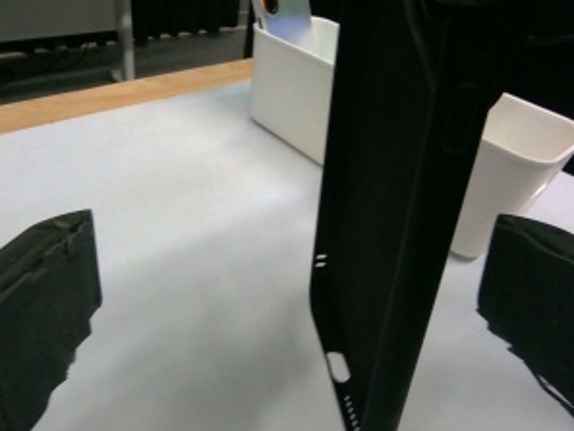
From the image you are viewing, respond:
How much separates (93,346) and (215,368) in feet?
0.22

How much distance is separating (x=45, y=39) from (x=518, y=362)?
6.000ft

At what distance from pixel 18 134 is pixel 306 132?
0.26 meters

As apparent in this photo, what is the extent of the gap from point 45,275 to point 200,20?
2.51 meters

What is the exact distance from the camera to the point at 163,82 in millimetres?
523

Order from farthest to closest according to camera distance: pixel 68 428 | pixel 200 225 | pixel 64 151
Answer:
pixel 64 151
pixel 200 225
pixel 68 428

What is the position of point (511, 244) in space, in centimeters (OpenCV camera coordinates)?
(4.5, 0.6, 8.8)

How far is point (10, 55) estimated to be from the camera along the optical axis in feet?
6.08

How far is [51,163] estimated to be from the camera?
1.083ft

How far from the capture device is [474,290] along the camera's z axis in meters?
0.30

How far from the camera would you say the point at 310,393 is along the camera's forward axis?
0.22m

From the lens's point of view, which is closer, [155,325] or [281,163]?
[155,325]

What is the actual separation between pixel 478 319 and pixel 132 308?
220mm

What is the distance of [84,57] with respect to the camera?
1.97 metres

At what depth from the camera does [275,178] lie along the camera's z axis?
1.207 ft

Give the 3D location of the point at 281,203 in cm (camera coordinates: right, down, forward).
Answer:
(-0.5, -0.9, 34.2)

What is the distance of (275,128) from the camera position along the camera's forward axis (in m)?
0.41

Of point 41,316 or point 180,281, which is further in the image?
point 180,281

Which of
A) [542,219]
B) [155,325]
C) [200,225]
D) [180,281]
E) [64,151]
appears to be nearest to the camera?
[155,325]

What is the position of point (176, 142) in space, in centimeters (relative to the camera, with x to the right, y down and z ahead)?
(-10.4, -6.9, 38.7)

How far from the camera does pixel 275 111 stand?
40.0 centimetres

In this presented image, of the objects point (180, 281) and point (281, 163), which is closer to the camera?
point (180, 281)

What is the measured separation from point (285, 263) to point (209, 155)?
14.1 cm
